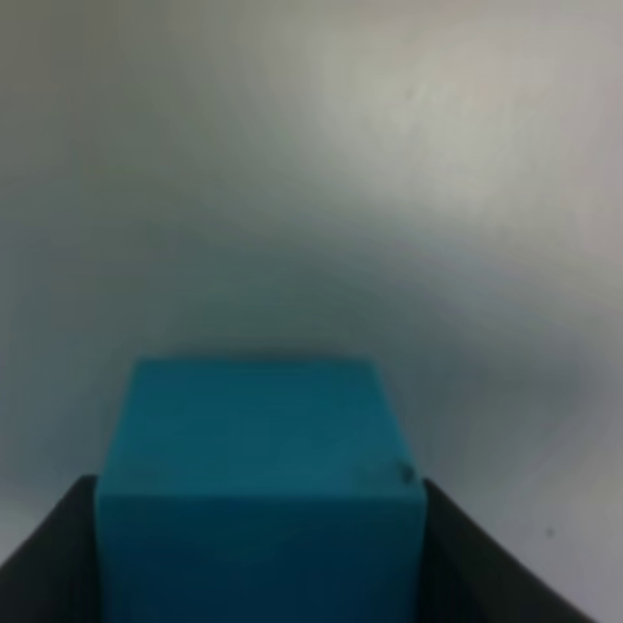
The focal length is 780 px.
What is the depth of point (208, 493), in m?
0.093
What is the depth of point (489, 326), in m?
0.133
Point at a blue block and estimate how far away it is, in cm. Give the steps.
Pixel: (261, 492)
Opposite edges: (97, 491), (423, 491)
Span in pixels = 423 − 97 = 326 px
Actual span ≈ 3.9 cm
Depth = focal length × actual span / span in pixels = 780 × 3.9 / 326 = 9.3 cm
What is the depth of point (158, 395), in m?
0.118
